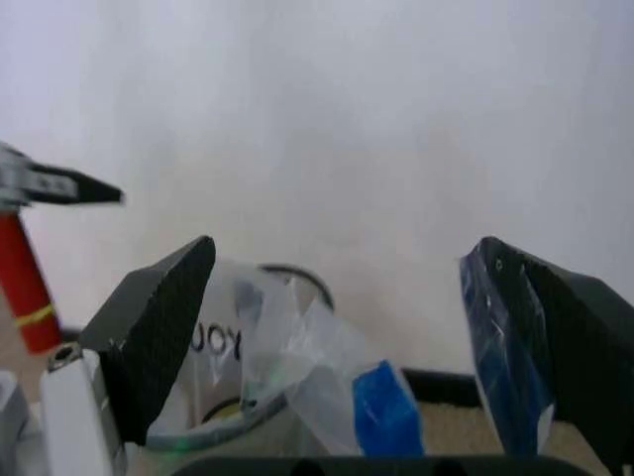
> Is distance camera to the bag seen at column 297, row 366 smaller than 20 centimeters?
no
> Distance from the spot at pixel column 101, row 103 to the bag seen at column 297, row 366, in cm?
63.0 centimeters
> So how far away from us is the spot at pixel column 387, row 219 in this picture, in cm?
51.4 centimeters
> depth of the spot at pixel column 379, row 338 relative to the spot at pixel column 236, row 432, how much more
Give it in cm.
32.3 centimeters
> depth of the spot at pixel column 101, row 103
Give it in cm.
63.3 centimeters
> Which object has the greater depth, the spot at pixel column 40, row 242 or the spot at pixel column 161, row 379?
the spot at pixel column 40, row 242
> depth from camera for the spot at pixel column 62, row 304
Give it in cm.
87.9 centimeters
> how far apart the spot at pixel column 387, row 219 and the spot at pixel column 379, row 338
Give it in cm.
17.1 centimeters
